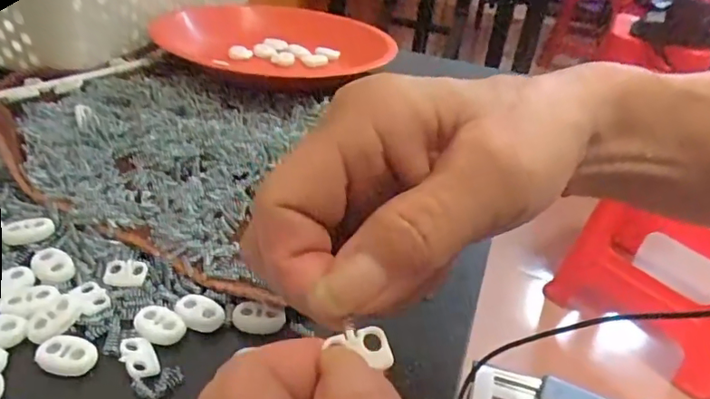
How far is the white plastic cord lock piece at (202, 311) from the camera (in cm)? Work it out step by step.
Edge pixels: (174, 311), (224, 311)
Physical size ≈ 2.2 cm
Size in pixels = 224 - 174 = 50 px
Focal length ≈ 540 px
Distance from the camera = focal length × physical size / size in pixels = 540 × 2.2 / 50 = 23.8 cm
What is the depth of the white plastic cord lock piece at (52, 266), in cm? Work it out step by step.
Edge pixels: (30, 266), (75, 266)
Physical size ≈ 2.1 cm
Size in pixels = 75 - 30 = 45 px
Distance from the camera = focal length × physical size / size in pixels = 540 × 2.1 / 45 = 25.2 cm
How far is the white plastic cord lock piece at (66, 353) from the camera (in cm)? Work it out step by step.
Edge pixels: (36, 350), (97, 360)
Physical size ≈ 2.4 cm
Size in pixels = √((97 - 36)² + (360 - 350)²) = 62 px
Distance from the camera = focal length × physical size / size in pixels = 540 × 2.4 / 62 = 20.9 cm
